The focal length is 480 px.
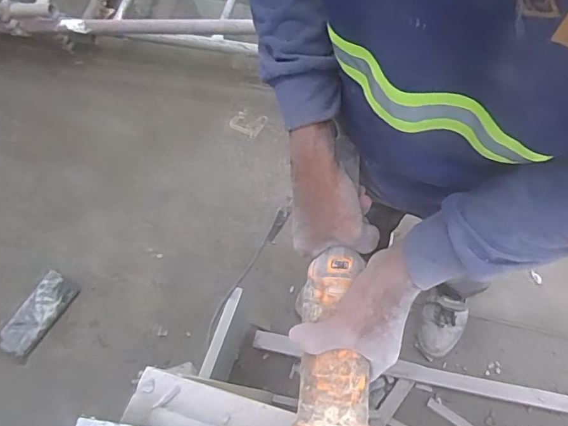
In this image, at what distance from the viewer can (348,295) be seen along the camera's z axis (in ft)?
1.385

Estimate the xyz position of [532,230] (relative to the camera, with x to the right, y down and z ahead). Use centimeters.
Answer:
(18.4, 1.3, 33.7)

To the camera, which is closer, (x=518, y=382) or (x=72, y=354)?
(x=518, y=382)

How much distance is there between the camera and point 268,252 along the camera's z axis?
1391mm

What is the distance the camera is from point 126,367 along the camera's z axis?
134.4 centimetres

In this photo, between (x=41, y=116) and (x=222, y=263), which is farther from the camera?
(x=41, y=116)

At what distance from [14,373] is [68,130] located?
2.379ft

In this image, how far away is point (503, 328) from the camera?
3.983 feet

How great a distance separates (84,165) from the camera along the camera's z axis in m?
1.604

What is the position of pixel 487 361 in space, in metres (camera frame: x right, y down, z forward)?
(0.526, 0.383, 1.196)

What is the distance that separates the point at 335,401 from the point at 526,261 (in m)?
0.199

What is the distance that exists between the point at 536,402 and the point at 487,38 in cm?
117.6

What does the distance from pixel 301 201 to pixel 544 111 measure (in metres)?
0.233

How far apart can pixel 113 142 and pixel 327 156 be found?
1417mm

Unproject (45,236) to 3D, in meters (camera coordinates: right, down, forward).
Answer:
(-0.673, 0.066, 1.502)

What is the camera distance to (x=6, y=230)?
1509 millimetres

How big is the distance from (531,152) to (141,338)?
1.246 meters

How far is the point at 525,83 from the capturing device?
0.249m

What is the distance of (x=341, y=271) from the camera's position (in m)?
0.445

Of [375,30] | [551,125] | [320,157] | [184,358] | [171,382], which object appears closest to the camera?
[551,125]

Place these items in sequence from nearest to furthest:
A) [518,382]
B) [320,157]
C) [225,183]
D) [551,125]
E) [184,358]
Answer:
[551,125]
[320,157]
[518,382]
[184,358]
[225,183]

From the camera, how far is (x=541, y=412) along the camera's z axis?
1.133m

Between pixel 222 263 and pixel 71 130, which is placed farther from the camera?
pixel 71 130
